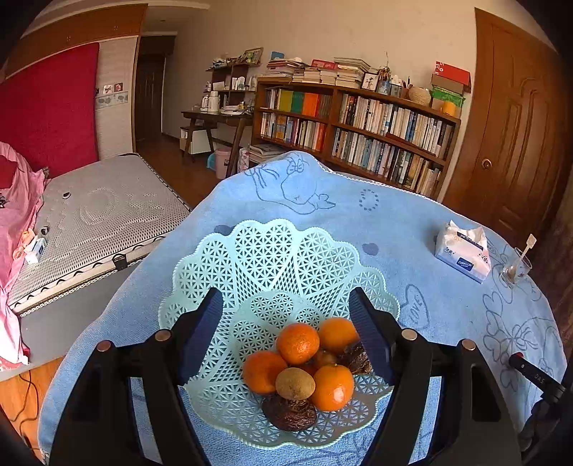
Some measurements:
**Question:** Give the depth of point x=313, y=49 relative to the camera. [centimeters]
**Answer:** about 132.8 cm

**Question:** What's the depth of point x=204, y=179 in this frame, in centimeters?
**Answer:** about 229.8 cm

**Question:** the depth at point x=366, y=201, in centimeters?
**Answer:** about 45.9 cm

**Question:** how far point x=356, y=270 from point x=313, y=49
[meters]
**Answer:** about 1.918 m

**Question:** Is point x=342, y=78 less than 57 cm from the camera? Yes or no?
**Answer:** no

